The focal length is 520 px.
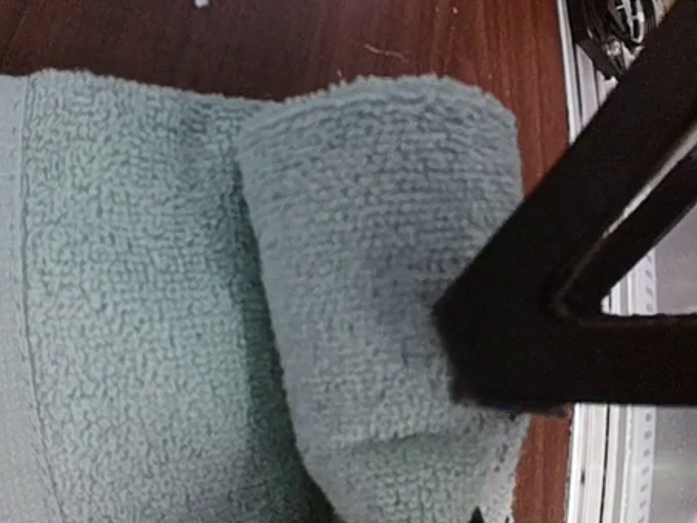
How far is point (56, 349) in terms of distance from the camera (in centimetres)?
6.7

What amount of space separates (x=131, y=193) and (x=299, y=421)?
0.045 m

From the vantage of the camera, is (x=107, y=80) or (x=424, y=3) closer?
(x=107, y=80)

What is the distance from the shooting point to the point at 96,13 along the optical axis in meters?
0.085

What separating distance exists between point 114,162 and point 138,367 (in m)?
0.032

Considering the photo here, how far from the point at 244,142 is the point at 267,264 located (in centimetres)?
2.0

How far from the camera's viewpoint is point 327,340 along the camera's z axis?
0.245 feet

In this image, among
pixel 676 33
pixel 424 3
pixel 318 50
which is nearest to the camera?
pixel 676 33

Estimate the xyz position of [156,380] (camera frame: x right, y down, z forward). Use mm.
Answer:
(-30, 18, 77)

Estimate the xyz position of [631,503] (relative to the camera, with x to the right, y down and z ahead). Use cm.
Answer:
(15.7, 13.9, 24.0)

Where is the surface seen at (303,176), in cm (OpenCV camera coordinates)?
(-0.7, -1.2, 7.6)

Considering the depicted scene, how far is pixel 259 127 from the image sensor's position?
80 mm

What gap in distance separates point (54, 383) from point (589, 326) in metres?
0.072

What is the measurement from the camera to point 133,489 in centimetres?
7.1

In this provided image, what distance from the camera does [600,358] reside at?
0.055m

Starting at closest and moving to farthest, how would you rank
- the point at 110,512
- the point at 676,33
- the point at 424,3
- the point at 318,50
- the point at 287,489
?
the point at 676,33, the point at 110,512, the point at 287,489, the point at 318,50, the point at 424,3

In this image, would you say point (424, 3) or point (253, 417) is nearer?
point (253, 417)

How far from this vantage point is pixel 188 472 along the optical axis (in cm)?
7.8

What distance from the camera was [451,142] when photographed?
0.241 feet

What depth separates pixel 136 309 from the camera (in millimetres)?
76

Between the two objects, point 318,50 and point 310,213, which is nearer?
point 310,213

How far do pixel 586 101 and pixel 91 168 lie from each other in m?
0.256
